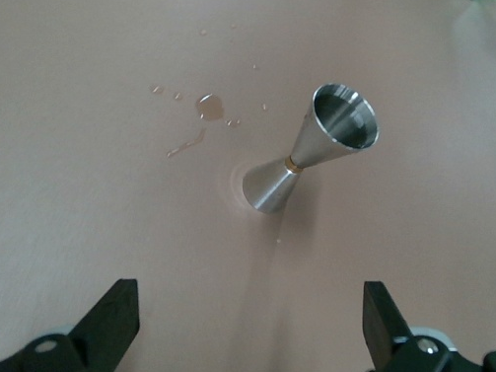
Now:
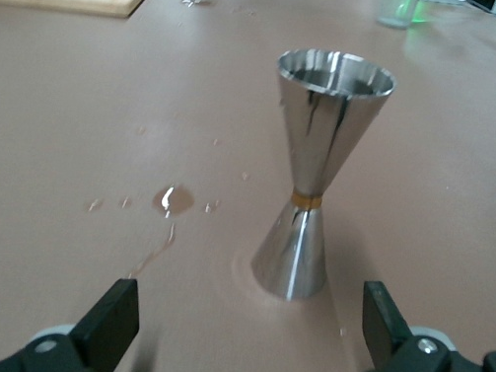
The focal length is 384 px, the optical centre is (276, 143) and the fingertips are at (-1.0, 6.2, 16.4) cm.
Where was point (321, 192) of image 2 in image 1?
[304, 167]
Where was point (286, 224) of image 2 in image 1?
[275, 170]
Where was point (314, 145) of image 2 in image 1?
[316, 139]
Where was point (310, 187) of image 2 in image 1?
[299, 161]
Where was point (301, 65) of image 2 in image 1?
[329, 92]
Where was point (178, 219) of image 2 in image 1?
[208, 124]
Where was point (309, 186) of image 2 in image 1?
[299, 159]
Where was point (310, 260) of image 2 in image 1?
[279, 196]
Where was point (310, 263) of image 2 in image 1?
[278, 197]
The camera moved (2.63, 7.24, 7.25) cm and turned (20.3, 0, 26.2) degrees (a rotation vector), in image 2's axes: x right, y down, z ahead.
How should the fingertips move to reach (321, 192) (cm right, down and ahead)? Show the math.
Same point in image 1: (304, 167)
Lens distortion: small
Without the rotation = (304, 167) rotated by (-20.3, 0, -26.2) degrees = (347, 291)
Disparity in y = 291 - 192 = 99 px
Pixels from centre = 291 - 143 = 148 px
Depth = (focal length * move down - pixels from centre * move ahead) / disparity = (384 * 7.24 - 148 * 7.25) / 99 = (2780.16 - 1073) / 99 = 1707.16 / 99 = 17.2 cm
Right of the camera = (x - centre x) * depth / focal length = (321 - 276) * 17.2 / 384 = 2.0 cm
Down from the camera = (y - centre y) * depth / focal length = (192 - 143) * 17.2 / 384 = 2.2 cm
From the fingertips = (right, down, depth) - fingertips = (2.0, 2.2, 17.2) - (-1.0, 6.2, 16.4) = (3.0, -4.0, 0.8) cm
Between the fingers? no
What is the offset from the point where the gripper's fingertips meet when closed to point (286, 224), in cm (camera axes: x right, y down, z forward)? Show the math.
Same point in image 1: (275, 170)
Lens distortion: small
Without the rotation = (275, 170) rotated by (-20.3, 0, -26.2) degrees = (321, 309)
Disparity in y = 309 - 224 = 85 px
Pixels from centre = 309 - 143 = 166 px
Depth = (focal length * move down - pixels from centre * move ahead) / disparity = (384 * 7.24 - 166 * 7.25) / 85 = (2780.16 - 1203.5) / 85 = 1576.66 / 85 = 18.5 cm
Right of the camera = (x - centre x) * depth / focal length = (286 - 276) * 18.5 / 384 = 0.5 cm
Down from the camera = (y - centre y) * depth / focal length = (224 - 143) * 18.5 / 384 = 3.9 cm
From the fingertips = (right, down, depth) - fingertips = (0.5, 3.9, 18.5) - (-1.0, 6.2, 16.4) = (1.5, -2.3, 2.1) cm
Between the fingers? no
